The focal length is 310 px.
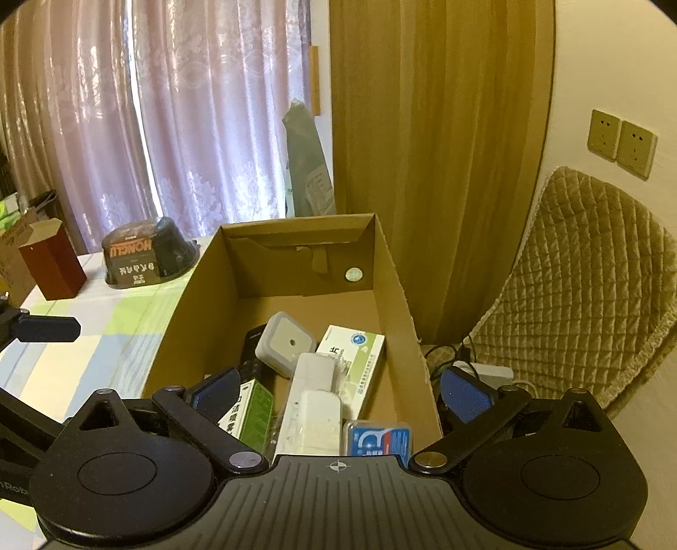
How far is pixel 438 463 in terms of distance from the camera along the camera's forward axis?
0.183 feet

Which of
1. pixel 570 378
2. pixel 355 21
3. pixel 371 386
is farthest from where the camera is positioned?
pixel 570 378

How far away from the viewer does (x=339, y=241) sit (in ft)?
1.35

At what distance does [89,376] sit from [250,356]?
264 mm

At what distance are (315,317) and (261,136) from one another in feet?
3.66

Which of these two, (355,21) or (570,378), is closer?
(355,21)

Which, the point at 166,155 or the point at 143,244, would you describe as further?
the point at 166,155

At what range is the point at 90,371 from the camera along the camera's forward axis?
1.159ft

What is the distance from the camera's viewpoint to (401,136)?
550 millimetres

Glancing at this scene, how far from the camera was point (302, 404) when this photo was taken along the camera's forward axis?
26.6 centimetres

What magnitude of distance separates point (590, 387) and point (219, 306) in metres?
0.61

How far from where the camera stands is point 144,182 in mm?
1260

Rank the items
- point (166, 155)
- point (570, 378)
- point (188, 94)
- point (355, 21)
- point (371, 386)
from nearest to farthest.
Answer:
point (371, 386)
point (355, 21)
point (570, 378)
point (188, 94)
point (166, 155)

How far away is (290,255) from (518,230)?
2.020 ft

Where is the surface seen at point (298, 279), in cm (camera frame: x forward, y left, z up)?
(45.3, 5.6, 1.9)

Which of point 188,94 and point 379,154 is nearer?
point 379,154

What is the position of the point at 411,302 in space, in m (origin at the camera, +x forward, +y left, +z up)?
(0.837, -0.200, -0.026)

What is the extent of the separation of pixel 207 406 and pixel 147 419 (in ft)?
0.07

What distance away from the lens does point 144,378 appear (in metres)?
0.35

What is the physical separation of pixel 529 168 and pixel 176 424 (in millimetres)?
798

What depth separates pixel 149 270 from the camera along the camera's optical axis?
0.50m

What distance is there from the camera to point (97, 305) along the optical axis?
0.47 meters

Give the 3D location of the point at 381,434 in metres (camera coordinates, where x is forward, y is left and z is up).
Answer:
(0.231, -0.035, -0.112)
